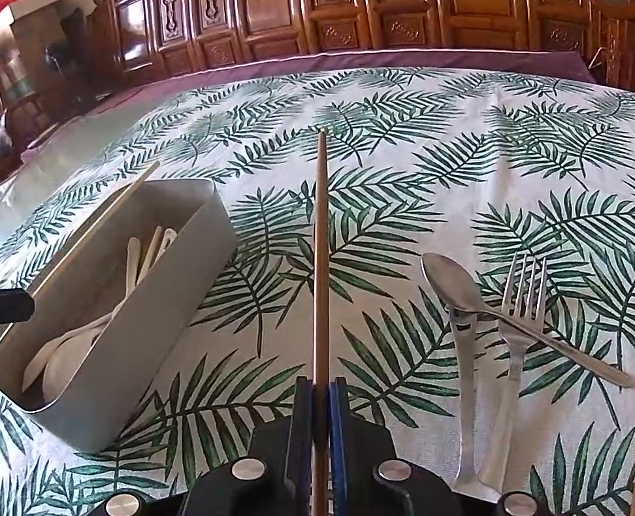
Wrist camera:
Tell me the distance from the camera to the white tablecloth @ [551, 165]. I need it in centimetres. Digits only. 31.8
How far into the scene is the point at [428, 234], counting from the camera? I need it in centimetres. Digits only. 27.8
Now find how far the white tablecloth @ [551, 165] is from the point at [509, 452]. I need it in centimetres. Digits only. 27.0
